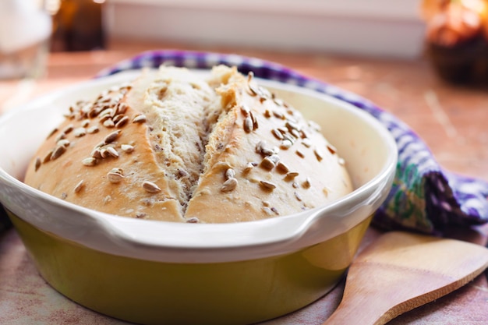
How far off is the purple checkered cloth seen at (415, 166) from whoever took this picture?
It's 68.9 cm away.
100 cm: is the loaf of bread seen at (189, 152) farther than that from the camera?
no
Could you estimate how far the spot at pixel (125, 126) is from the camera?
The depth is 60.1 cm.
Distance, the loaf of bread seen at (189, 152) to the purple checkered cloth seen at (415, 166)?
That's roughly 19.4 cm.
